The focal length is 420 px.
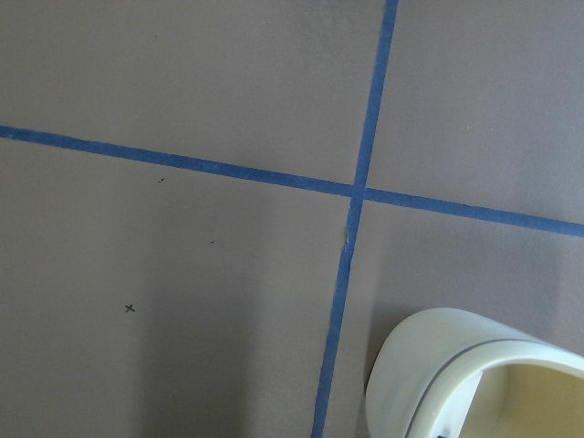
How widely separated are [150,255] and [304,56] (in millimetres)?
205

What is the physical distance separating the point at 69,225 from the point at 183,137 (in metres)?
0.12

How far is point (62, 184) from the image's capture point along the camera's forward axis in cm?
34.4

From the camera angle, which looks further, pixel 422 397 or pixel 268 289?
pixel 268 289

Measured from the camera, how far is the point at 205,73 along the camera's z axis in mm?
344

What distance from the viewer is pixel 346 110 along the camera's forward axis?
344 millimetres

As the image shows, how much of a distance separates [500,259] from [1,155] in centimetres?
41.6

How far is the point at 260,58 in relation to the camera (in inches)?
13.56

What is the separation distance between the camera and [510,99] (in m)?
0.34

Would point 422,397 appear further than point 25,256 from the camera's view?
No

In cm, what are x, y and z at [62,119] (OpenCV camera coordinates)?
(-18.8, -8.0, 34.4)

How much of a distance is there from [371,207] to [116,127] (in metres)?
0.22

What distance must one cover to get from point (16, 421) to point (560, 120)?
508 millimetres

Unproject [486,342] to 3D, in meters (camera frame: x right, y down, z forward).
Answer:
(0.101, 0.065, 0.220)

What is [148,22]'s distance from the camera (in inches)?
13.59

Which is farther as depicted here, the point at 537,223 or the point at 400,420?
the point at 537,223

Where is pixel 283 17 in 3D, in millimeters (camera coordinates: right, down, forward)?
(-8, -164, 345)

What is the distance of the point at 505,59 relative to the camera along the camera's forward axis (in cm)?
34.4

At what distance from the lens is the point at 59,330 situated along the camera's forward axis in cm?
34.4

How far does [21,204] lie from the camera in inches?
13.54

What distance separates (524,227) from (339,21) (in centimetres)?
22.6
